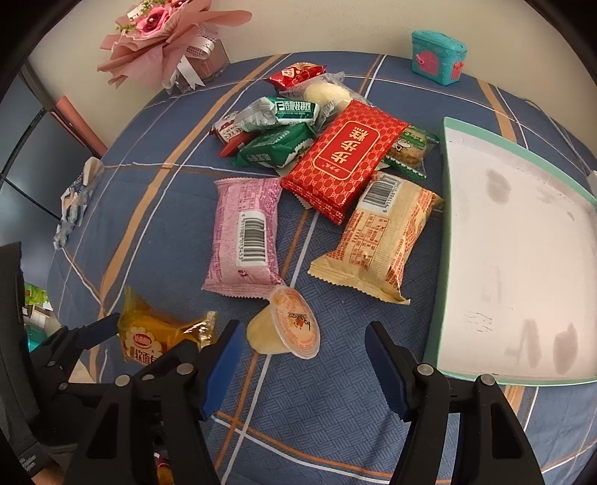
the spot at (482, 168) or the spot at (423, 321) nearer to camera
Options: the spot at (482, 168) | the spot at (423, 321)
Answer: the spot at (423, 321)
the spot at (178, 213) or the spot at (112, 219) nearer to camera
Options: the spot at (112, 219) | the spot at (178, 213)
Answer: the spot at (178, 213)
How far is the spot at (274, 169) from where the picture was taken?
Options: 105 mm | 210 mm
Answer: 210 mm
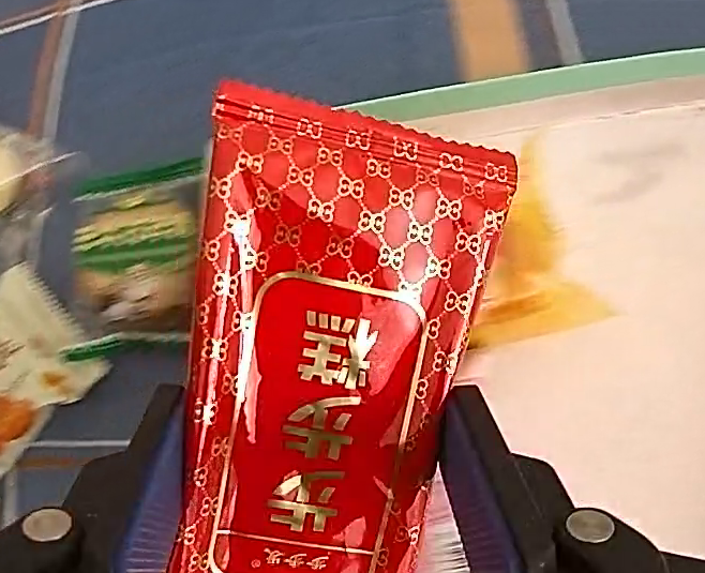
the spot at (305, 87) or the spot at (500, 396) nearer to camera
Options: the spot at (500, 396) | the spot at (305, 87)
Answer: the spot at (500, 396)
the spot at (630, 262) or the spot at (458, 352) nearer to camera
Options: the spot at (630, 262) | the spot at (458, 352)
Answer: the spot at (458, 352)
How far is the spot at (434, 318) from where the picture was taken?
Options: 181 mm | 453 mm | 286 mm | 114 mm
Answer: 114 mm
